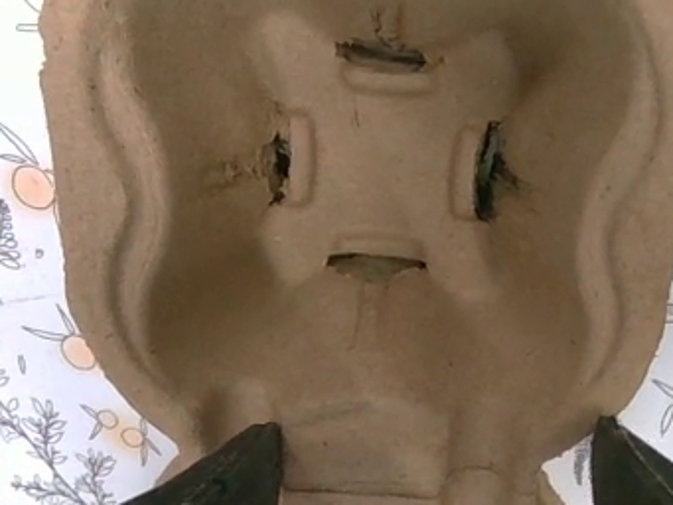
### How far would my fingertips travel in a straight line to get to the brown moulded-pulp cup carrier at x=377, y=105? Tell me briefly.
Looks like 7.0 centimetres.

